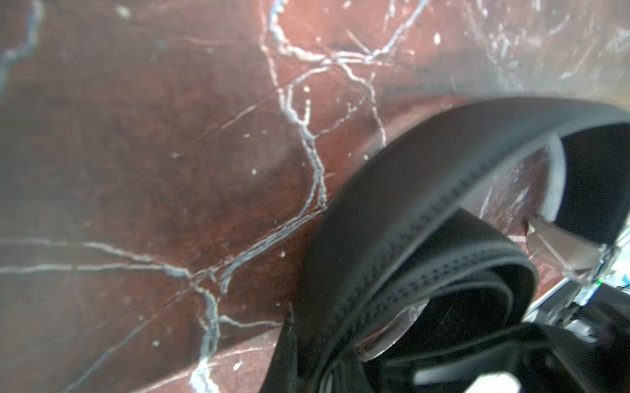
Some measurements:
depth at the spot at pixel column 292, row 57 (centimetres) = 7
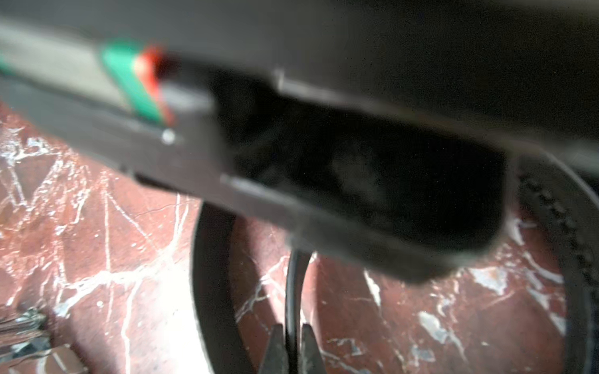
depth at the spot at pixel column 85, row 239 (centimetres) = 18
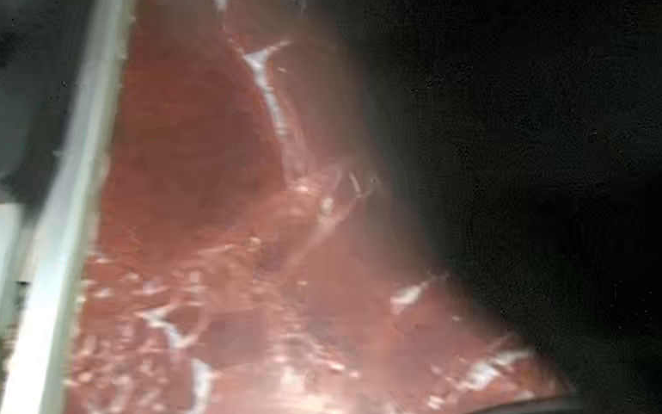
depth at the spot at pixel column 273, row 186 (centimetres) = 17
